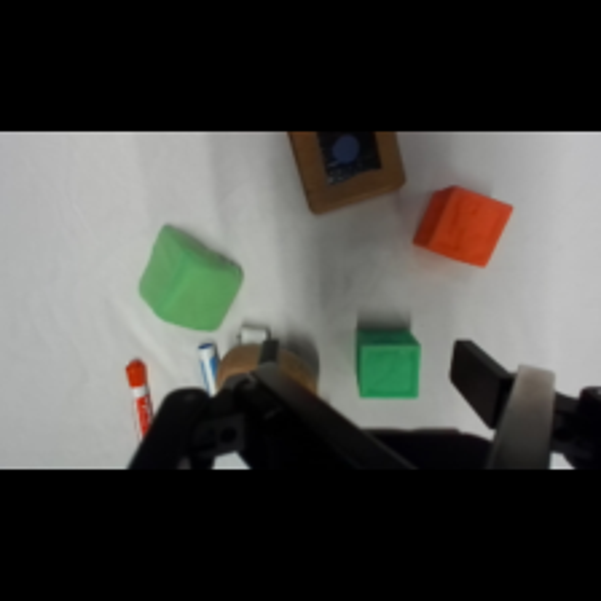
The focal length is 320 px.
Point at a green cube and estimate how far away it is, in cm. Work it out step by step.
Location: (183, 283)
Edges: (148, 263), (229, 304)
Apparent span = √((229 − 148)² + (304 − 263)²) = 91 px
True span ≈ 9.1 cm
Distance from the camera = focal length × true span ÷ apparent span = 320 × 9.1 ÷ 91 = 32.0 cm
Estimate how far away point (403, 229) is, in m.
0.33
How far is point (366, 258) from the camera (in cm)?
33.7
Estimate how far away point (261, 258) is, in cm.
34.4
